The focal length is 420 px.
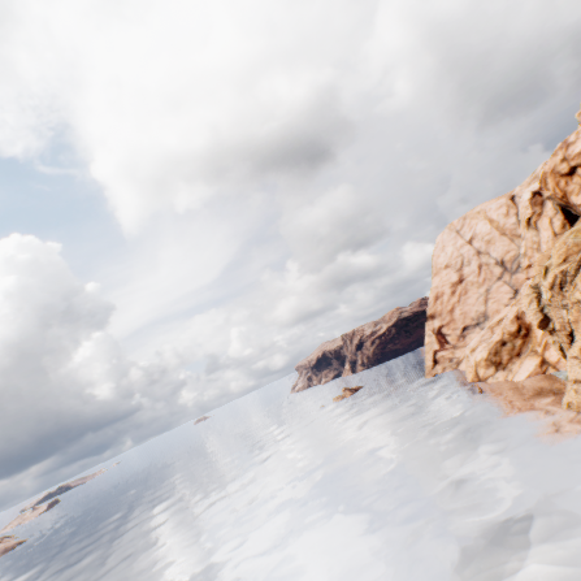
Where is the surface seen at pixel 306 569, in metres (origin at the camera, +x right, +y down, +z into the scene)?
(1.04, 21.80, 31.50)

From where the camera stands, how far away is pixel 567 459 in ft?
105

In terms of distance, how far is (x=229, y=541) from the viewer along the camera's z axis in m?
44.0

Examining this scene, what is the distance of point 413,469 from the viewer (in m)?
42.2

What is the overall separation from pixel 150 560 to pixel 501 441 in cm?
4279

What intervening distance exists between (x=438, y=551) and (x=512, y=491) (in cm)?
760

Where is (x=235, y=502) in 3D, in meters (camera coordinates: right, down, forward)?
(-8.16, 30.76, 58.03)

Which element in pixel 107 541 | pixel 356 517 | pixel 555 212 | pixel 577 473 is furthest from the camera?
pixel 107 541

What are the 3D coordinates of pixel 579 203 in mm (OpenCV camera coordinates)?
(36148, -10751, 57335)

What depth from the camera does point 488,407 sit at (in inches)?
2038

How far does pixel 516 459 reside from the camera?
35.4 metres

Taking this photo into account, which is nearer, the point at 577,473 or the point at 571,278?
the point at 577,473

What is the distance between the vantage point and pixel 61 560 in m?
68.8

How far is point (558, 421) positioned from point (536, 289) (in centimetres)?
1594

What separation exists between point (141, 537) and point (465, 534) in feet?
176

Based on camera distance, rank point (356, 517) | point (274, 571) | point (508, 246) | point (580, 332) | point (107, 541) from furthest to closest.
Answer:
point (508, 246), point (107, 541), point (580, 332), point (356, 517), point (274, 571)

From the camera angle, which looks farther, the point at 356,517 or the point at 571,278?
the point at 571,278

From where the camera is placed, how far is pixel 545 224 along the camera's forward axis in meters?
65.0

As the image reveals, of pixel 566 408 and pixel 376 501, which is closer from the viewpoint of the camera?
pixel 376 501

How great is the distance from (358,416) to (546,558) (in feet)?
188

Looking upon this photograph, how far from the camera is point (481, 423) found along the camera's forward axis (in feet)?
155

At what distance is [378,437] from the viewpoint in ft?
195

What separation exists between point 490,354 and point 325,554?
138 ft
